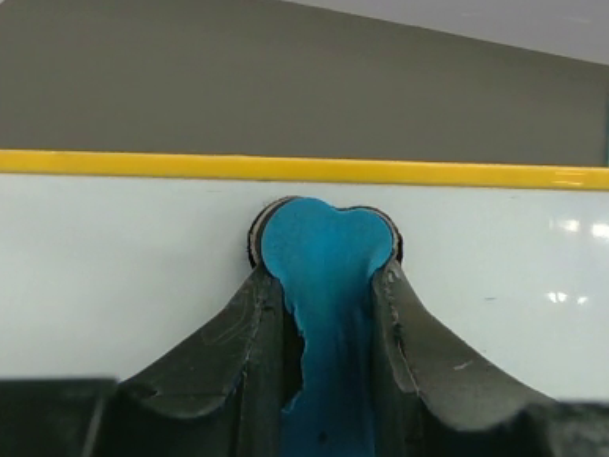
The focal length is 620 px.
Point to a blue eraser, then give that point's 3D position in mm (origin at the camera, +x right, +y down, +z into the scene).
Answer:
[320,267], at (3, 8, 131)

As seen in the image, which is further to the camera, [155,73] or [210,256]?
[155,73]

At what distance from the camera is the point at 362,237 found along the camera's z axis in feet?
0.439

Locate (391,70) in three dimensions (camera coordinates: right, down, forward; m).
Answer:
(0.065, -0.119, 0.457)

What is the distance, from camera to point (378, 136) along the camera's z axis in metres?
0.409

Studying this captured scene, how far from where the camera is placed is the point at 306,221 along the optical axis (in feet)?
0.443

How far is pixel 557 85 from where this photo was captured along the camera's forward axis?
1.472ft

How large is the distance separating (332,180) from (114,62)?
0.345 m

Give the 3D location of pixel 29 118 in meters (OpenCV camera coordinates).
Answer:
(-0.185, -0.074, 0.413)

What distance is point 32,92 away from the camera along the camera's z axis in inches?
16.90

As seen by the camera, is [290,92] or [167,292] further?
[290,92]

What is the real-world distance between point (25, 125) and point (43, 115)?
0.042 feet

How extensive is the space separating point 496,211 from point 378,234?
0.132ft

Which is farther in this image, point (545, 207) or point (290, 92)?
point (290, 92)

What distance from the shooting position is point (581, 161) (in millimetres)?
396

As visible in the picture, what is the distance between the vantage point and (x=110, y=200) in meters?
0.160

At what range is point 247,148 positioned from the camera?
1.310 feet

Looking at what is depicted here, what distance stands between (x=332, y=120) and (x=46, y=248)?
28.0cm
